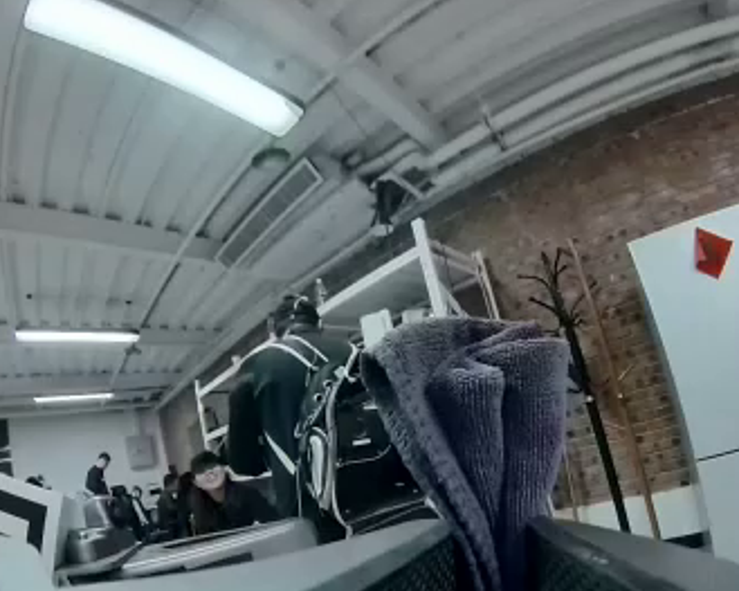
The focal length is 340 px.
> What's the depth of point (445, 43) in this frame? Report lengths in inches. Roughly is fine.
Approx. 64 in
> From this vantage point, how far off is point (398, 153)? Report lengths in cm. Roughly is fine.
Approx. 209 cm
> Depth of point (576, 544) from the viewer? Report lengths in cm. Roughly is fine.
Approx. 6 cm
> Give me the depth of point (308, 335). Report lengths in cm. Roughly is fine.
Approx. 112 cm
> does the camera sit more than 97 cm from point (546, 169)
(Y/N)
Y
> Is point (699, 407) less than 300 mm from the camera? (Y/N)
N
